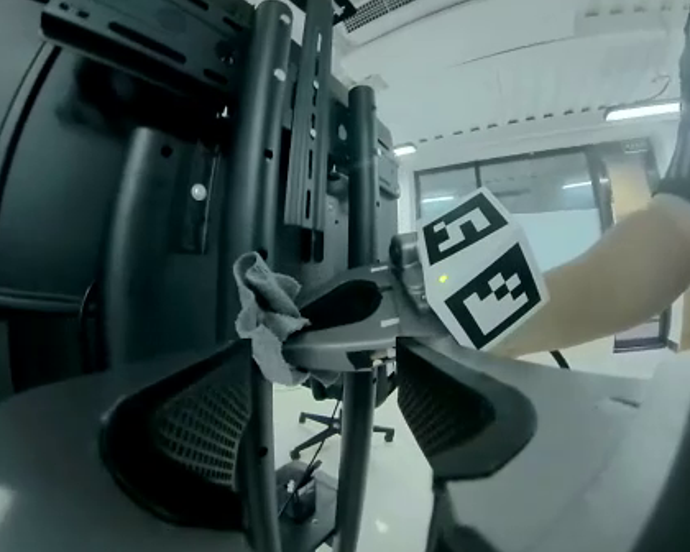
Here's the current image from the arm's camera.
What is the true 3D distance from the point at (x=212, y=250) to the point at (x=403, y=18)?
Options: 40.3 inches | 23.8 inches | 115.7 inches | 68.3 inches
68.3 inches
Assess if the point at (x=212, y=250) is at a larger distance from the camera than the point at (x=470, y=99).
Options: Yes | No
No
Assess if the point at (x=127, y=160) is at a larger distance from the camera than the point at (x=401, y=124).
Options: Yes | No
No
